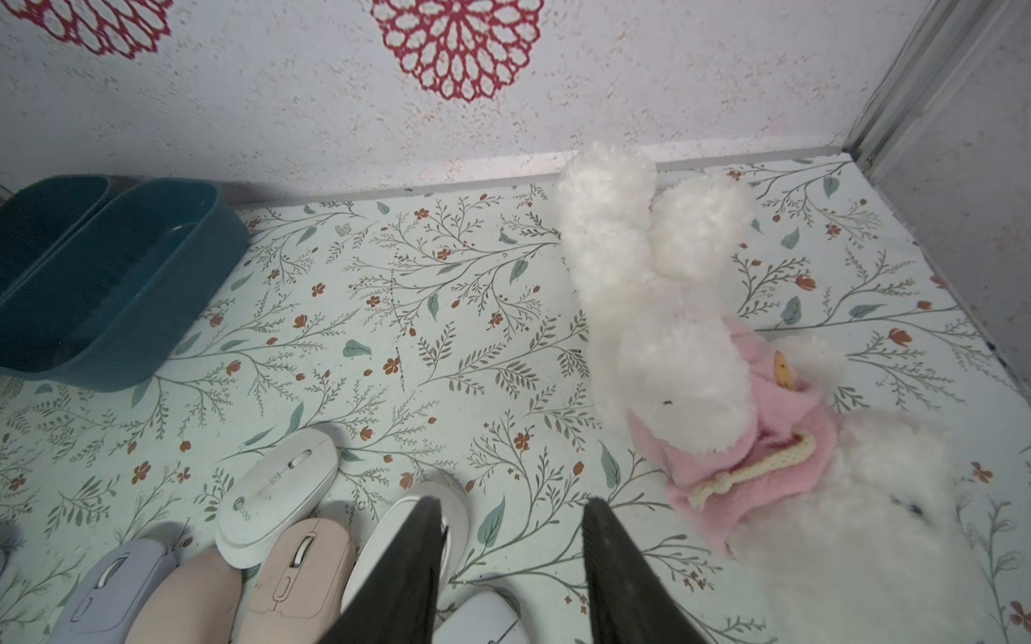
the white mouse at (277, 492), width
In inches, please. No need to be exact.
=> 2
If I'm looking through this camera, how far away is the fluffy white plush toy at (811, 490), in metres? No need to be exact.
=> 0.16
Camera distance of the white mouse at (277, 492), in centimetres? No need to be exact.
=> 27
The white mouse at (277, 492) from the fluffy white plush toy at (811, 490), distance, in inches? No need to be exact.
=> 13
